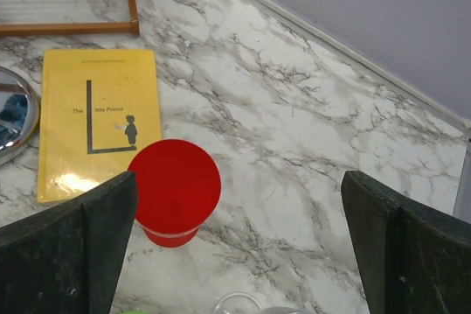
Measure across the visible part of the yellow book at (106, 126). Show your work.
Physical size ≈ 14.8 cm
Edge pixels: (40, 126), (160, 126)
Size in pixels = 160 − 40 = 120 px
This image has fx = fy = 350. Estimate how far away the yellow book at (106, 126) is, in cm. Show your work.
Depth = focal length × physical size ÷ size in pixels = 350 × 14.8 ÷ 120 = 43.2 cm
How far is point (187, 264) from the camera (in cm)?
42.7
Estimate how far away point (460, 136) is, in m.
0.624
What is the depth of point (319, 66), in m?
0.604
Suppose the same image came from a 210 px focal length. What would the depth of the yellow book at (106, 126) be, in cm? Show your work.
Depth = focal length × physical size ÷ size in pixels = 210 × 14.8 ÷ 120 = 25.9 cm
